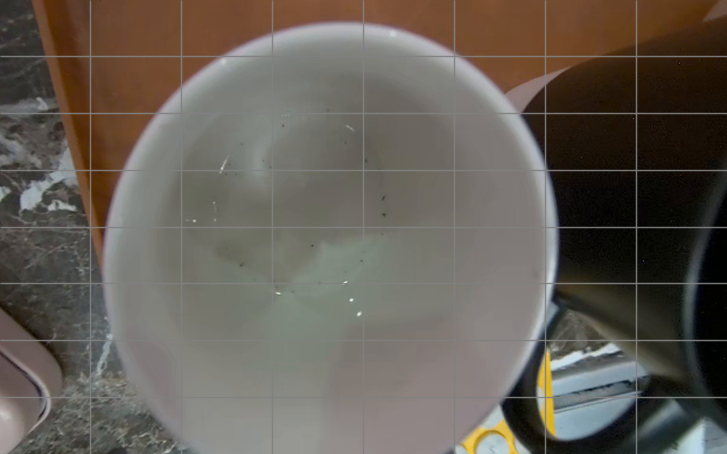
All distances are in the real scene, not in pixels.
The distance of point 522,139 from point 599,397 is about 0.199m.
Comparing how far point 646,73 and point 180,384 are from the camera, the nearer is point 180,384.
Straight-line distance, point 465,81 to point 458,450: 0.169m.
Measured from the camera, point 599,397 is 0.222m away.
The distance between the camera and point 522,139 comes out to 0.076m.
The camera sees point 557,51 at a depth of 0.170m.
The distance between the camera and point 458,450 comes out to 0.189m.
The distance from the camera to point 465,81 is 0.072m.
